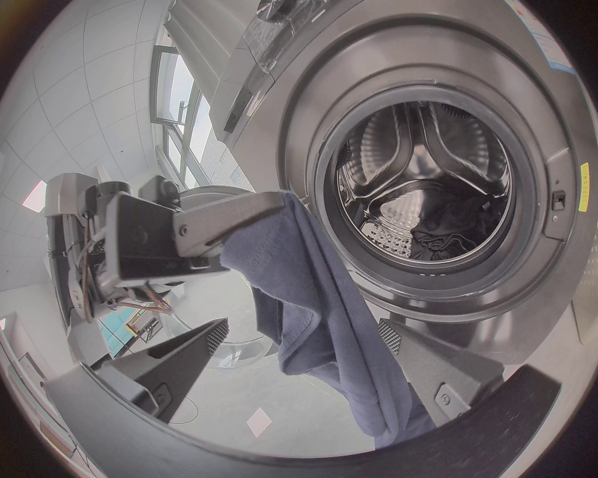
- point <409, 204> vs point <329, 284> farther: Point <409, 204>
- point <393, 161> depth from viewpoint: 15 inches
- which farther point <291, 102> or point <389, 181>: Point <389, 181>
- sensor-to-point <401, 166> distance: 15 inches
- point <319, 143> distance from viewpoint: 8 inches
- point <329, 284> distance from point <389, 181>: 19 inches
